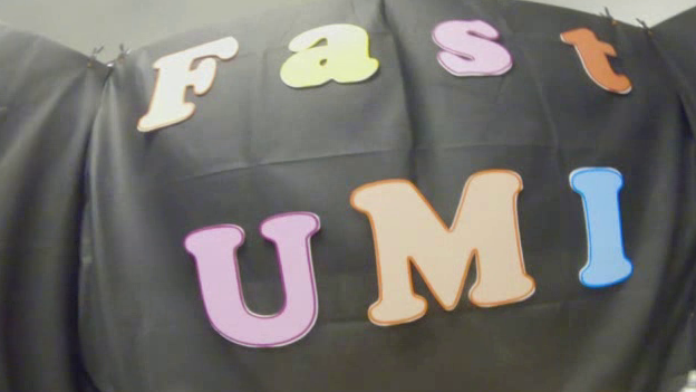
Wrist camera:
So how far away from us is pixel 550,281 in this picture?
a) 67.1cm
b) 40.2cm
a)

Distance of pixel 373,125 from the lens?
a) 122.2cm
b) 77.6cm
b)

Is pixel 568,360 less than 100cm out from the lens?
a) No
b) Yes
b)

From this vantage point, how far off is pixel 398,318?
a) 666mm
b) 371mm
a)

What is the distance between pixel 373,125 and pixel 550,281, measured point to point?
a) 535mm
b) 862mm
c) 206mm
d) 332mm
a)

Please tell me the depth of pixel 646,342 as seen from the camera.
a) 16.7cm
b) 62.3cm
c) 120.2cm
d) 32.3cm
b)

